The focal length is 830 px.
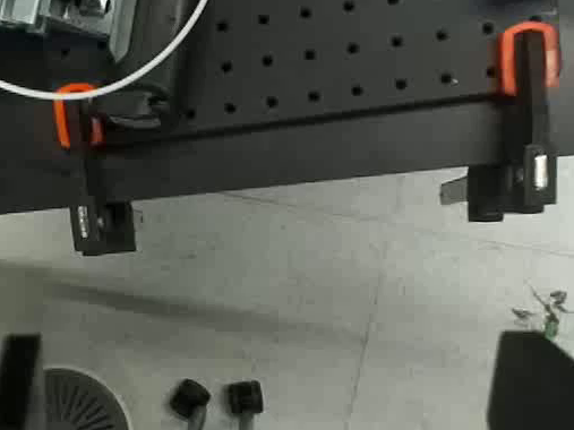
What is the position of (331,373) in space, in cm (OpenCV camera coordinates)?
(6.7, 24.9, 131.9)

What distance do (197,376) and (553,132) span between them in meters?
0.888

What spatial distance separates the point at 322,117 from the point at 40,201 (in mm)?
192

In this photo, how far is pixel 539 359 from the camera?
0.506ft

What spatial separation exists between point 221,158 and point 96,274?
2.739 feet

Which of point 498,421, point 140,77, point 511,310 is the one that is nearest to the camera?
point 498,421

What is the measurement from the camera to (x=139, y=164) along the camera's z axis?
543mm

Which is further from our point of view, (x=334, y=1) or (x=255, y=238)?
(x=255, y=238)

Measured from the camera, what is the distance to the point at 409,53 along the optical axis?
1.725 ft

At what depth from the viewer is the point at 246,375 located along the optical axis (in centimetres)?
131.9

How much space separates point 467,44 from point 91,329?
0.948 meters

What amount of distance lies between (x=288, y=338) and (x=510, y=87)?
0.856 m

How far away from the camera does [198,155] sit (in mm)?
544

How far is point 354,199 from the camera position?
131.9cm

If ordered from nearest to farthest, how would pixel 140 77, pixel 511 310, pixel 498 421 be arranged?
pixel 498 421 < pixel 140 77 < pixel 511 310

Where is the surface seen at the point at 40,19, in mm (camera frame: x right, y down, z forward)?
(-149, -120, 496)

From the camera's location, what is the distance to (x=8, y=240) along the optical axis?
4.357ft

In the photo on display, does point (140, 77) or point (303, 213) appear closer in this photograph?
point (140, 77)

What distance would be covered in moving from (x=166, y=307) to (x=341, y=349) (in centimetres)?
28.0

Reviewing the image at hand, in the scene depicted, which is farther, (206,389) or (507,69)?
(206,389)

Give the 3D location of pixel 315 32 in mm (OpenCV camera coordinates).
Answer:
(15, -111, 528)

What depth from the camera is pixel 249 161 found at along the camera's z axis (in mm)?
545

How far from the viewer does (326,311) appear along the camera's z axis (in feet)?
4.325
